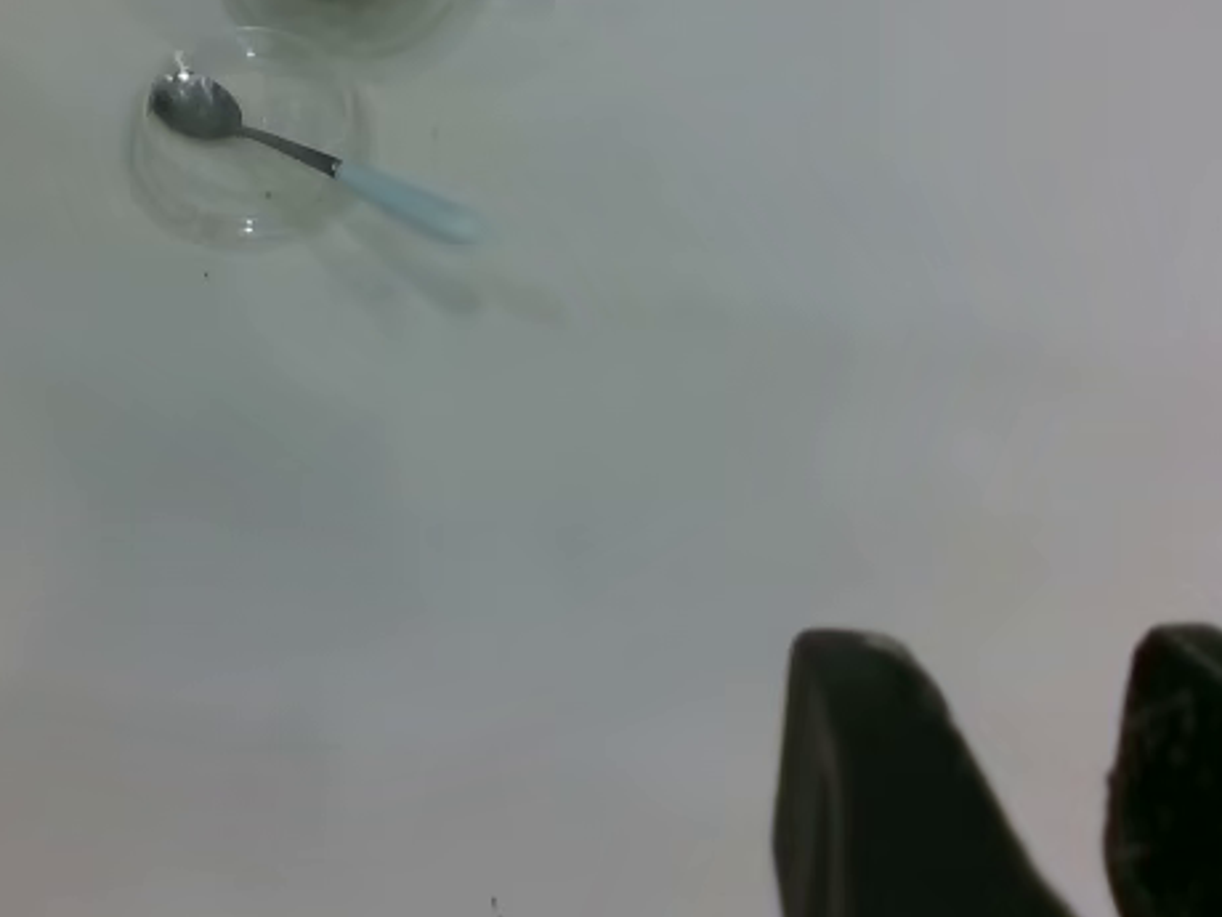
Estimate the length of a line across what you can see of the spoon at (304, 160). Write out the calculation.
True size ~ 12.6 cm
Edge pixels: (155, 80), (457, 243)
Apparent size = sqrt((457 - 155)**2 + (243 - 80)**2) = 343 px
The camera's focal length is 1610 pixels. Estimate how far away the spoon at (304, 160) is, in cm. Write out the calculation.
Depth = focal length * true size / apparent size = 1610 * 12.6 / 343 = 59.1 cm
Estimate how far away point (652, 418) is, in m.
0.522
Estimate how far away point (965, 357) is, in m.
0.536
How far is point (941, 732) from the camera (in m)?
0.107
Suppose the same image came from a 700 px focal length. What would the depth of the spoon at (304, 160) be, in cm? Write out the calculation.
Depth = focal length * true size / apparent size = 700 * 12.6 / 343 = 25.7 cm
